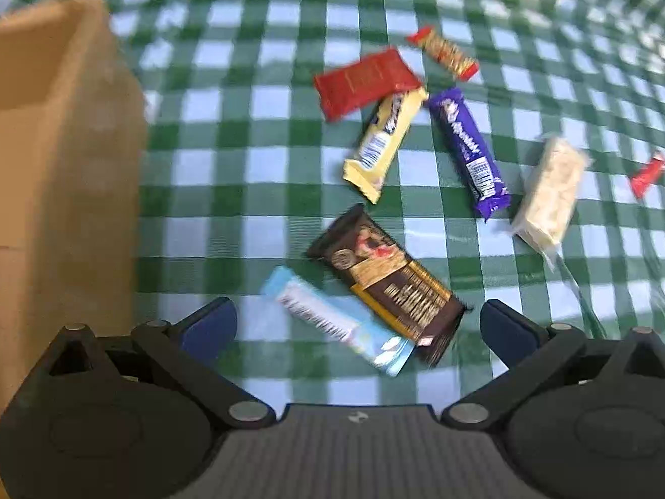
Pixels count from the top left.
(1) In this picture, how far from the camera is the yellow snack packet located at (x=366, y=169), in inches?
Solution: 10.6 in
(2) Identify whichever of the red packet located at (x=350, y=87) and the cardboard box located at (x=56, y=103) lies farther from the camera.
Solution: the red packet
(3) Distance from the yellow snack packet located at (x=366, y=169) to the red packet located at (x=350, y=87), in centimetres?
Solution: 7.5 cm
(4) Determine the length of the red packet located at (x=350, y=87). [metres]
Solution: 0.077 m
